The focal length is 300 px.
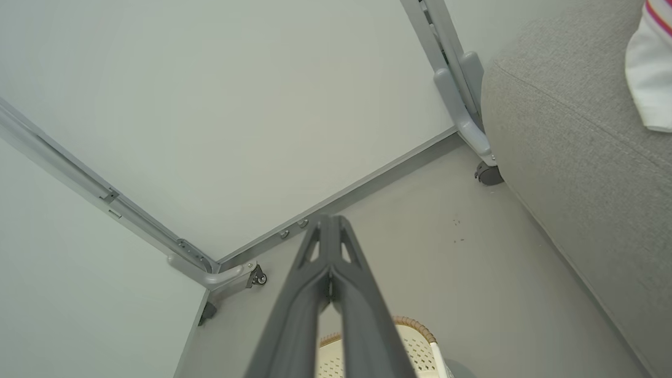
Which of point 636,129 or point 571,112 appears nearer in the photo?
point 636,129

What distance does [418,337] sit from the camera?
1.368ft

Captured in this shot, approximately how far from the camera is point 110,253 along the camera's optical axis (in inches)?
29.59

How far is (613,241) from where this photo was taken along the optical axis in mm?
255

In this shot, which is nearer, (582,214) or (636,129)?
(636,129)

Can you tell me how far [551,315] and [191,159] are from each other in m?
0.885

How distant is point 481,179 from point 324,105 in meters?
0.417

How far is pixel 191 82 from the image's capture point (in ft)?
2.403

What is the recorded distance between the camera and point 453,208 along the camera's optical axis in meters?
0.725

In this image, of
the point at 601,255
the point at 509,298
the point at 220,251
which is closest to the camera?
the point at 601,255

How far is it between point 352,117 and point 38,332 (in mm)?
843

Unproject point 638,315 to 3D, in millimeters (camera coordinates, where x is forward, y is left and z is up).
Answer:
(263, -265, -110)

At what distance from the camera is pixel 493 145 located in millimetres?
512

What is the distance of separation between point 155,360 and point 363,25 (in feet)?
3.136

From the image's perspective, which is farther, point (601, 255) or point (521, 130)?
point (521, 130)

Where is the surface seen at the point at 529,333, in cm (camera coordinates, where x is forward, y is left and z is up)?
(46.5, -29.7, -22.2)

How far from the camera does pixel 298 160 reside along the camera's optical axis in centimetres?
86.5

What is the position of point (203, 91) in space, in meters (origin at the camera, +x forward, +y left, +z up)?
(0.747, 0.335, 0.245)

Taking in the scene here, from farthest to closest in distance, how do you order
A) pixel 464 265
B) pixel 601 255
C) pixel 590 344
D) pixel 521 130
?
pixel 464 265 → pixel 590 344 → pixel 521 130 → pixel 601 255

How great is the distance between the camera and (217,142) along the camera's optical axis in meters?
0.825

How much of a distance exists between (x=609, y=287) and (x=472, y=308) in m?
0.266

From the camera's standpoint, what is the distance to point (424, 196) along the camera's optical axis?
0.811m

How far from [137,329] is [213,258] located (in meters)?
0.372
